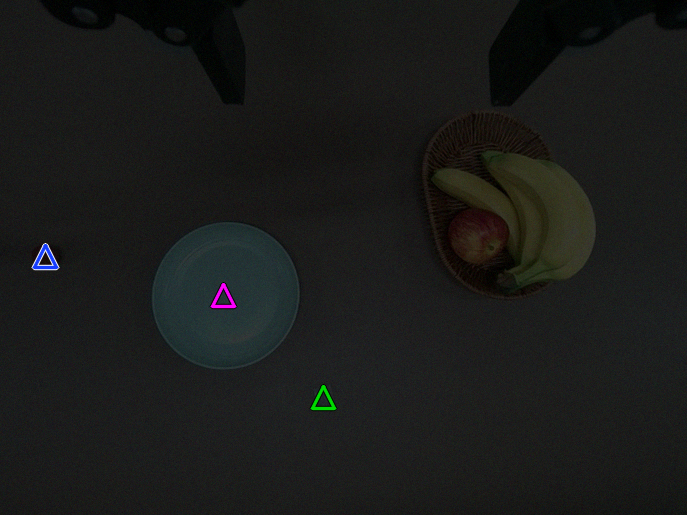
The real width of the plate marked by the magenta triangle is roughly 197 mm.
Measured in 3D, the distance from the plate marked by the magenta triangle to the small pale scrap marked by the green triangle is 196 mm.
